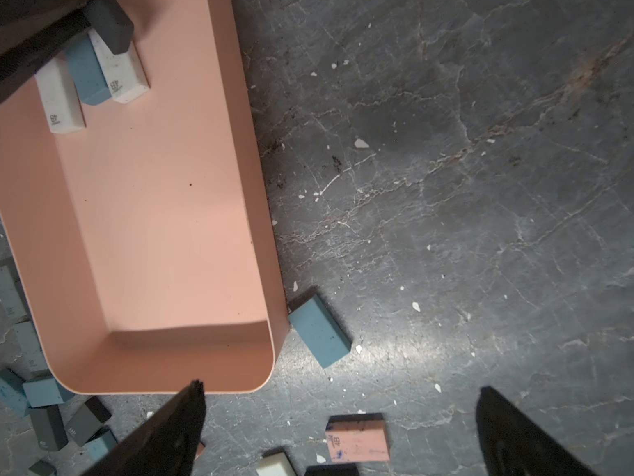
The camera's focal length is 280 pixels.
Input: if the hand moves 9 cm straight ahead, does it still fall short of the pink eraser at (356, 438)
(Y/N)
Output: N.
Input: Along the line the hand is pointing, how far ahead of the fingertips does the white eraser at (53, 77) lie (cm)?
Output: 16.2 cm.
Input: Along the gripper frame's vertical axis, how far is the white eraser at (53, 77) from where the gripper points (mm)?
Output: 98 mm up.
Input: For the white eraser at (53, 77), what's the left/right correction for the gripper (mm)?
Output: 212 mm to the left.
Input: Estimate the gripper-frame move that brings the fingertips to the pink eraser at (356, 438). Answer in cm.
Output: 0.8 cm to the right, 12.3 cm down, 5.8 cm forward.
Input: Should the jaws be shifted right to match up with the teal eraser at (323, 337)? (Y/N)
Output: N.
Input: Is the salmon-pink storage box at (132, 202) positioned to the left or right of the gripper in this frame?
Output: Left.
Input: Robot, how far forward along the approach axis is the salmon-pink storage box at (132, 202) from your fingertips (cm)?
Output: 14.2 cm.
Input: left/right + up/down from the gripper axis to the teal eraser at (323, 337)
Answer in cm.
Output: 1.6 cm to the left, 5.5 cm down.
